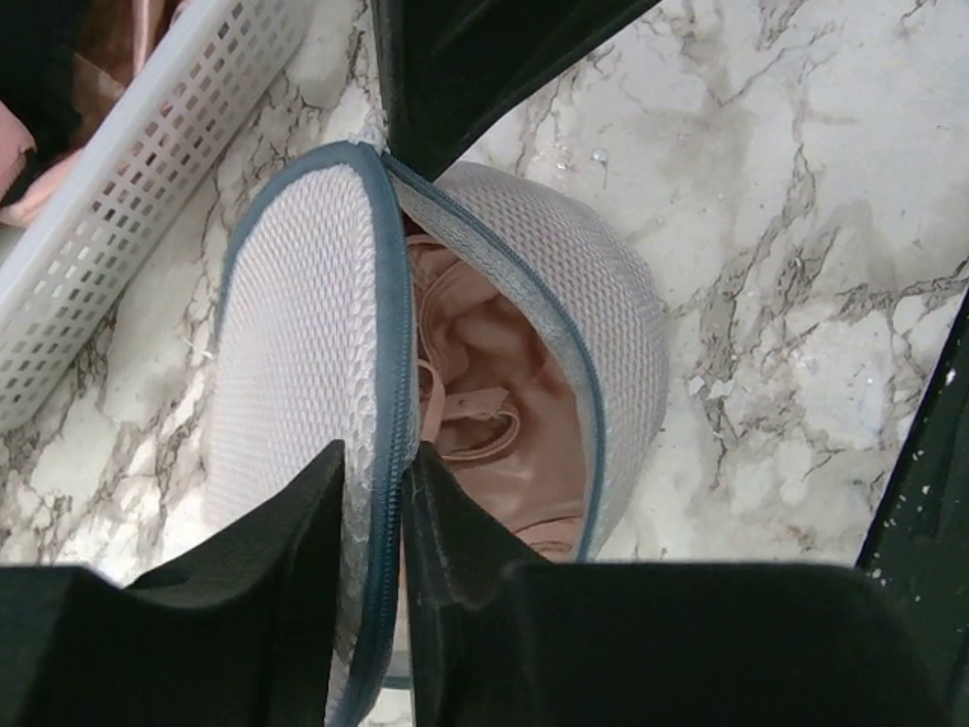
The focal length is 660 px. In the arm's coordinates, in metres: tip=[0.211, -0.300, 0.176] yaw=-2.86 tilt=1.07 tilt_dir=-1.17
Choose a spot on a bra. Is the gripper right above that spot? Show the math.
Bra: pixel (486, 409)
Where the gripper would land: (467, 472)
Gap right in the picture ≈ 0.022 m
Gap up in the picture ≈ 0.014 m
Picture right, in the arm's axes = (cos(yaw), sin(yaw)) = (cos(-2.86), sin(-2.86)) = (-0.961, -0.278)
Picture up, in the arm's axes = (-sin(yaw), cos(yaw)) = (0.278, -0.961)
Move = gap right × picture right + gap up × picture up = 0.022 × (-0.961, -0.278) + 0.014 × (0.278, -0.961) = (-0.017, -0.020) m
Goal = tip + move = (0.211, -0.300) + (-0.017, -0.020) = (0.194, -0.320) m
Distance to move = √((-0.017)² + (-0.020)²) = 0.026 m
Lined up (within 0.02 m)? 0.026 ≥ 0.02, so no
